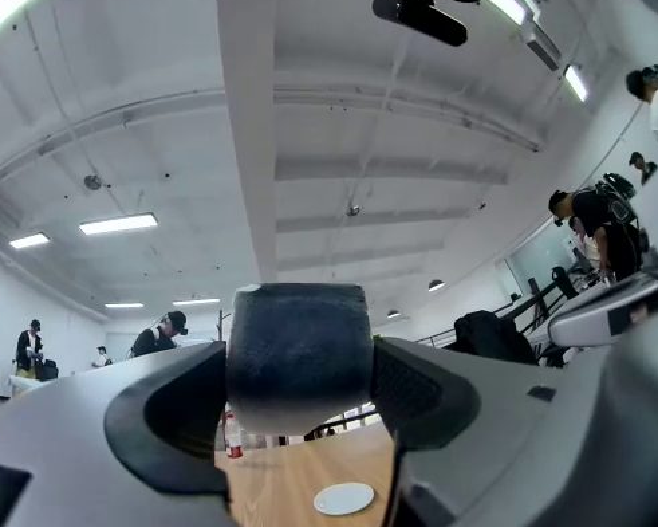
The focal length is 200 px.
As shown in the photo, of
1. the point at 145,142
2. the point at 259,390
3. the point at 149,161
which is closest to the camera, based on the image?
the point at 259,390

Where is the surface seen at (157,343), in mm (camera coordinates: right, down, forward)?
(-1458, 745, 1353)

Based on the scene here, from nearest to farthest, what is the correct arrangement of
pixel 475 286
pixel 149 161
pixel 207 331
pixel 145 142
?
pixel 145 142 → pixel 149 161 → pixel 207 331 → pixel 475 286

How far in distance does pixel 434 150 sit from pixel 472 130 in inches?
27.84

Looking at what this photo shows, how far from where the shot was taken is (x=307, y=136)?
2.356 metres

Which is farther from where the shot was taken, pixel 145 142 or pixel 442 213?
pixel 442 213

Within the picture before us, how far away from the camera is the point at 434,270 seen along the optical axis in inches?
281.86

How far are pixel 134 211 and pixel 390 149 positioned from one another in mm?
4344

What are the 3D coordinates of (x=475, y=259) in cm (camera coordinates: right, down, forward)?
(464.3, -5.6, 589.8)

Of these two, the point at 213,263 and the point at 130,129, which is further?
the point at 213,263

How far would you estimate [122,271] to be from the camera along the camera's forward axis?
142.81 inches

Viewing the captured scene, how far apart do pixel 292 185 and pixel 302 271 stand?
2.927 m

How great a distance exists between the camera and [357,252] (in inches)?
219.79

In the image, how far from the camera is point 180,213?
284.2 cm

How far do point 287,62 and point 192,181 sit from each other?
2.085m

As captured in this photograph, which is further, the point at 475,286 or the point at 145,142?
the point at 475,286

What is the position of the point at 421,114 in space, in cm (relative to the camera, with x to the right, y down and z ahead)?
(128.0, -191.0, 220.5)

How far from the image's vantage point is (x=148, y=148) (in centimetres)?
171.6

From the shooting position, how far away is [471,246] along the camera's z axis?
5.876 m

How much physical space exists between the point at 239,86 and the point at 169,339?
79.93 inches

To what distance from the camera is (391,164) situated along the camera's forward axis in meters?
3.142

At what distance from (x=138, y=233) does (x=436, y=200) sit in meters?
6.407

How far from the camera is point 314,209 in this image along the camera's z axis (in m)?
3.762
